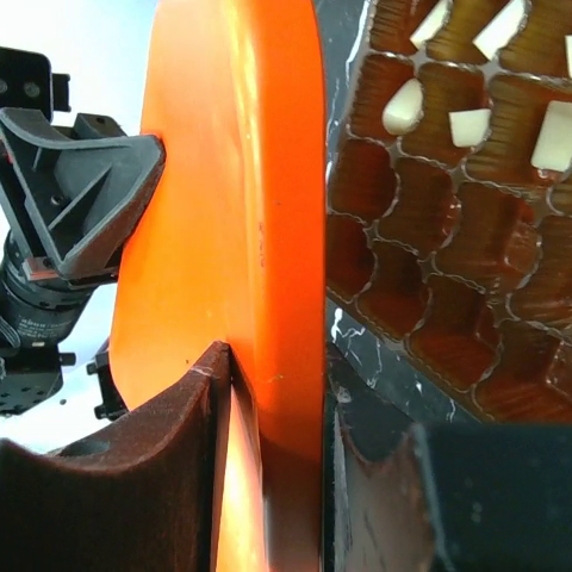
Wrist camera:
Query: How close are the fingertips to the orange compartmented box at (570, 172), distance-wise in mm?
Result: 125
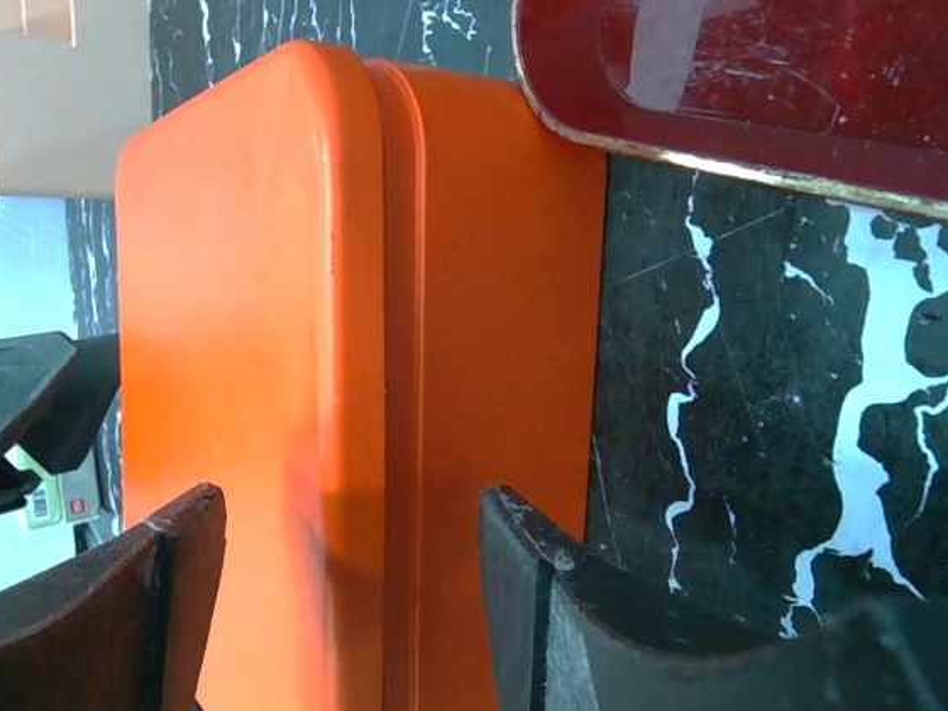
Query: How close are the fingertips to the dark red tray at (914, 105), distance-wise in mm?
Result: 118
